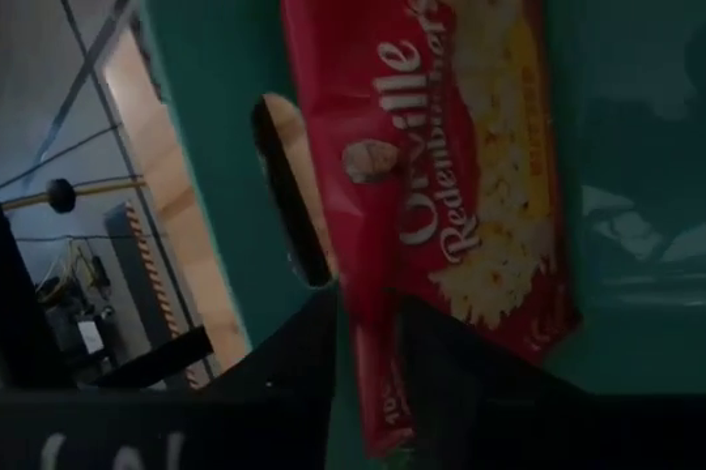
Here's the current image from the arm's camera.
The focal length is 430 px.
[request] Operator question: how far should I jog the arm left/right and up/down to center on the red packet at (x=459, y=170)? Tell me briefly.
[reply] The move is 2.5 cm right and 3.3 cm up.
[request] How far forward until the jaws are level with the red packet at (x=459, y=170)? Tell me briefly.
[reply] Approximately 1.9 cm.
